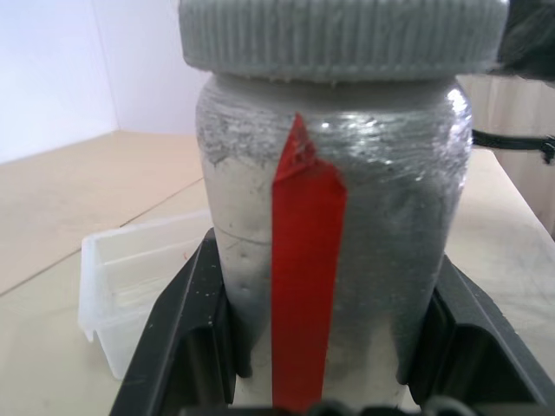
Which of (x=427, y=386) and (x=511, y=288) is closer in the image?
(x=427, y=386)

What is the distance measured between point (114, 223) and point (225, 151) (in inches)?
13.16

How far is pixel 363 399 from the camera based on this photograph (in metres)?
0.069

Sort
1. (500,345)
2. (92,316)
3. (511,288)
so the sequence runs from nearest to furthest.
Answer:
(500,345) < (92,316) < (511,288)

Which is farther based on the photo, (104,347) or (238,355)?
(104,347)

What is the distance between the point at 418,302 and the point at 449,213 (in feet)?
0.055

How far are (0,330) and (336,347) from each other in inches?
9.70

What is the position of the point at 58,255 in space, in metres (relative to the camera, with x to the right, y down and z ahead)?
(-0.192, 0.040, 0.297)

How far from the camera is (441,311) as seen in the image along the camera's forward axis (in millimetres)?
62

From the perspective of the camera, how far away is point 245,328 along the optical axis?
65mm

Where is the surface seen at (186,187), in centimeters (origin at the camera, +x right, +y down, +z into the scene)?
(-11.8, -2.8, 44.2)

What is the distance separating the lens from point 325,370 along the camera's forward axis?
6.4 cm

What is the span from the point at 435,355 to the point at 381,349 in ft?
0.034

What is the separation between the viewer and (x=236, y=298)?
0.064 m

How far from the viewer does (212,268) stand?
2.78 inches

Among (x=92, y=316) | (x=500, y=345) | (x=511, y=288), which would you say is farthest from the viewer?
(x=511, y=288)

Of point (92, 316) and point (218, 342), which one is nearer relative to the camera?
point (218, 342)

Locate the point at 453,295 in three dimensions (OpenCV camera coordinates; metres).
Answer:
(0.033, 0.016, 0.064)

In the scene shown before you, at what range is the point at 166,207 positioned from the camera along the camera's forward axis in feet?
1.258

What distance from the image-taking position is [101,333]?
0.164m

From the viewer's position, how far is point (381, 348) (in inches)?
2.47

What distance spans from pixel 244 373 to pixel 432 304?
0.133 feet
